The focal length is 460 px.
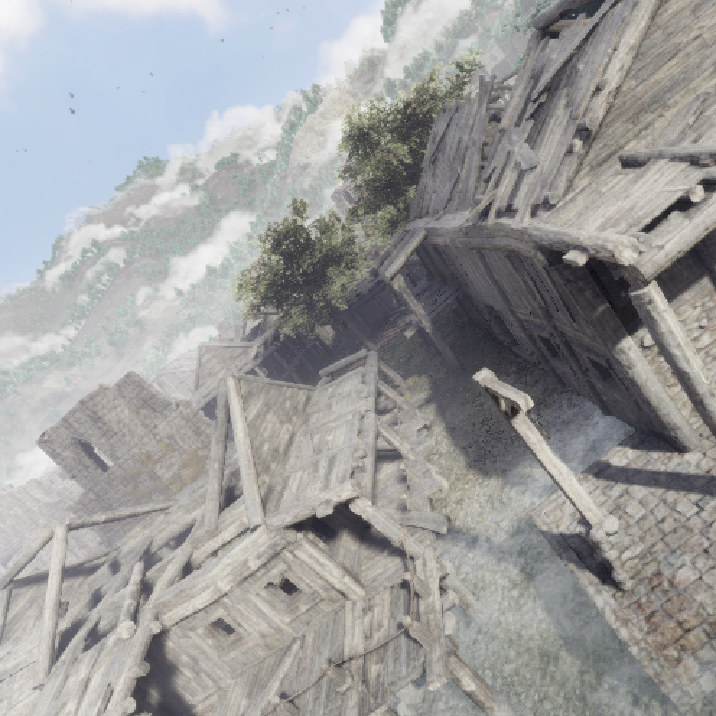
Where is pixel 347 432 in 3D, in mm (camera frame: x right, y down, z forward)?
(-320, 2260, 14474)

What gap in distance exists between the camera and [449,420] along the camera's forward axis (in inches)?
742

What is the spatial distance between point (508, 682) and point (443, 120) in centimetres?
2001

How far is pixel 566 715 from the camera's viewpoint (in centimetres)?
920

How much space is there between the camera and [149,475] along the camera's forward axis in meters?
28.9

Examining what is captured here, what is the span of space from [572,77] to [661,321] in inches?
225

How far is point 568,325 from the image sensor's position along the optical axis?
1091 cm

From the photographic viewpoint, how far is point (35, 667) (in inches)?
601

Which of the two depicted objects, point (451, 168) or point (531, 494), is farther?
point (451, 168)

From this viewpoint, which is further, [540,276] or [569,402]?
[569,402]

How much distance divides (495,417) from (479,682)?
29.6 feet

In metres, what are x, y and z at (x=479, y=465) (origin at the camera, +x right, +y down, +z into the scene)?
(4.21, 3.64, 16.02)

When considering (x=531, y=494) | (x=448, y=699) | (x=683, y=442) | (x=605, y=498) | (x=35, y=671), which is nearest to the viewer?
(x=683, y=442)

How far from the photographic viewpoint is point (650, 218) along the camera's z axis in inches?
280

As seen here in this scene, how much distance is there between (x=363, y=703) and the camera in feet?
32.5

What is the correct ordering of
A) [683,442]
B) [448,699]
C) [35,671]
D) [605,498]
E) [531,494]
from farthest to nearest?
[35,671]
[531,494]
[448,699]
[605,498]
[683,442]

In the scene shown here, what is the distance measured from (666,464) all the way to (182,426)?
28.8 m

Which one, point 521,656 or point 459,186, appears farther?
point 459,186

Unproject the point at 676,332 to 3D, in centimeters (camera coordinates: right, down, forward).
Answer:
(509, -42, 729)

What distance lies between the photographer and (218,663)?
43.9ft

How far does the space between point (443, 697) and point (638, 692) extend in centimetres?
447

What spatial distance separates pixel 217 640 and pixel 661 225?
14.4 meters

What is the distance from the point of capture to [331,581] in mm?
11946
